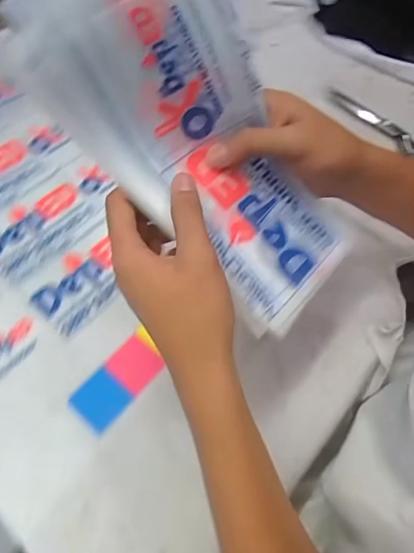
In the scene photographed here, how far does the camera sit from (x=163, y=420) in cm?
37.8

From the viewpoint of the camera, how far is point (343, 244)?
1.068 feet

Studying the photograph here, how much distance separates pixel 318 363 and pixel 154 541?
20.6 cm

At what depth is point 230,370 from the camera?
267 mm

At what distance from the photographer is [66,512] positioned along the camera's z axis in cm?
34.3

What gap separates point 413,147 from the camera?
1.856 feet

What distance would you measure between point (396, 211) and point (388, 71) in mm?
409

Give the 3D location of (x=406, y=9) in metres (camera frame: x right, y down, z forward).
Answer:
(0.382, -0.510, 0.726)

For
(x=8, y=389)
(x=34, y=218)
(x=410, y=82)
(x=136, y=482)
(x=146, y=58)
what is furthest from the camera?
(x=410, y=82)

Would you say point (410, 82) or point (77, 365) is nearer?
point (77, 365)

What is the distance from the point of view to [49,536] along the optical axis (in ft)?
1.107

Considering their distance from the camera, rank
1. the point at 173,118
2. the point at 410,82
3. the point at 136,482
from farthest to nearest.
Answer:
the point at 410,82
the point at 136,482
the point at 173,118

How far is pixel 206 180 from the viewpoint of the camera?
0.302m

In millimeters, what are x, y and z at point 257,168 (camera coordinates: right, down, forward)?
(41, -88, 322)

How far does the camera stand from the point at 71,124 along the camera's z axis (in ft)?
0.861

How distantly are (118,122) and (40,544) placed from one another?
31.8 centimetres

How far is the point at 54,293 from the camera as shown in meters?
0.437

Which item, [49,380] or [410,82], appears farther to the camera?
[410,82]

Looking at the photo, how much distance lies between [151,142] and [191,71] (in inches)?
2.15

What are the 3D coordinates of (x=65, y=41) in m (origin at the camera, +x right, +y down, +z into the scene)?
(-0.084, -0.141, 0.238)

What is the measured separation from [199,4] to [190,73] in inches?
1.67

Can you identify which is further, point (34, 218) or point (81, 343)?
point (34, 218)

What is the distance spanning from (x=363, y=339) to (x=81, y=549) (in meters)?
0.303
